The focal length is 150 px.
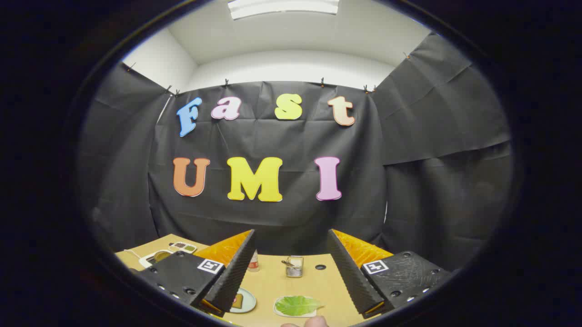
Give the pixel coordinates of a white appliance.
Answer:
(151, 259)

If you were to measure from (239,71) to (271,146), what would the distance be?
90.2 cm

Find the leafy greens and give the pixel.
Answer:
[296, 305]

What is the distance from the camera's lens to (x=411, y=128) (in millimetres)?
615

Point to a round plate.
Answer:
(248, 302)

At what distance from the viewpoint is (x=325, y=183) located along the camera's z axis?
87.9 cm

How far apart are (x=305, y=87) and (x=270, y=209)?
102.2 centimetres

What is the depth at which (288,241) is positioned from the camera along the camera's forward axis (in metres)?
0.82

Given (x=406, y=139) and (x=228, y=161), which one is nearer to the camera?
(x=406, y=139)

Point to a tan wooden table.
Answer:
(278,281)

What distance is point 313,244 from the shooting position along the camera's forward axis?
32.82 inches

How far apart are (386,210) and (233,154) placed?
111.3 centimetres

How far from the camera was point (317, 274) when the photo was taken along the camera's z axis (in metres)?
0.50

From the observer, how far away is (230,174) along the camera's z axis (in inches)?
34.28

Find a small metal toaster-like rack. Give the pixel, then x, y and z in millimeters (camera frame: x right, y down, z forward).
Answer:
(297, 268), at (10, 505, 485)

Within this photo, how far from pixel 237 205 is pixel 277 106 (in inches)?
31.73

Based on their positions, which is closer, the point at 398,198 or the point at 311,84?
the point at 398,198

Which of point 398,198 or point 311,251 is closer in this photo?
point 398,198

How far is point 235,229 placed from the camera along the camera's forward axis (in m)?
0.80

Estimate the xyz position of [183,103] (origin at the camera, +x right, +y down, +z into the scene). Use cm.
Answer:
(-100.7, -65.5, 88.3)

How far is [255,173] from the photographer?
34.74 inches

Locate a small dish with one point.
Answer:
[183, 247]

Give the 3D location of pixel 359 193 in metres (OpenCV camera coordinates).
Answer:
(0.417, 0.195, 0.869)
